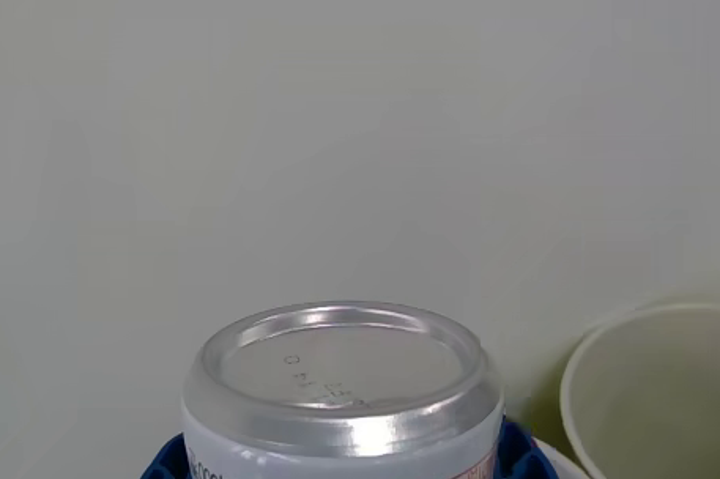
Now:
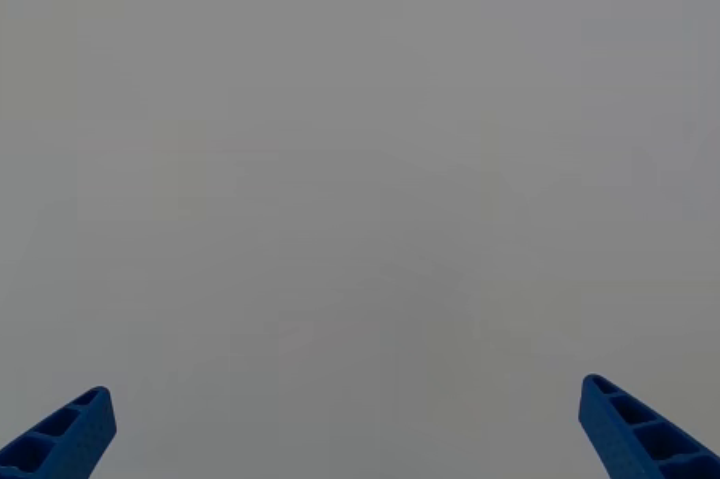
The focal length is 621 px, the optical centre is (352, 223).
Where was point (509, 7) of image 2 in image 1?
[454, 18]
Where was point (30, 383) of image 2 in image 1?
[156, 342]
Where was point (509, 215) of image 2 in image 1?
[465, 175]
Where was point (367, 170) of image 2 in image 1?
[357, 166]
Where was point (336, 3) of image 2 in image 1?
[318, 48]
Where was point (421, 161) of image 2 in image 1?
[395, 152]
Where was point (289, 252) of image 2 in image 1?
[308, 232]
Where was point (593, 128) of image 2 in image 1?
[527, 98]
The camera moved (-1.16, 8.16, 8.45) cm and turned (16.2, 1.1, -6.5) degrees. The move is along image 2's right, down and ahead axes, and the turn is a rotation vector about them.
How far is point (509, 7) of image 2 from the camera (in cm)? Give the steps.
Same point in image 1: (454, 18)
Lens distortion: small
Corrected for the turn = (454, 18) rotated by (-16.2, -1.1, 6.5) degrees = (449, 212)
Shift in y = 212 − 7 = 205 px
Pixels from centre = 212 − 223 = -11 px
Depth = (focal length × move down − pixels from centre × move ahead) ÷ shift = (621 × 8.16 − (-11) × 8.45) ÷ 205 = (5067.36 − (-92.95)) ÷ 205 = 5160.31 ÷ 205 = 25.2 cm
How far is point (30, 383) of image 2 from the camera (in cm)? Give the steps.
Same point in image 1: (156, 342)
Lens distortion: small
Corrected for the turn = (156, 342) rotated by (-16.2, -1.1, 6.5) degrees = (99, 514)
Shift in y = 514 − 383 = 131 px
Pixels from centre = 514 − 223 = 291 px
Depth = (focal length × move down − pixels from centre × move ahead) ÷ shift = (621 × 8.16 − 291 × 8.45) ÷ 131 = (5067.36 − 2458.95) ÷ 131 = 2608.41 ÷ 131 = 19.9 cm
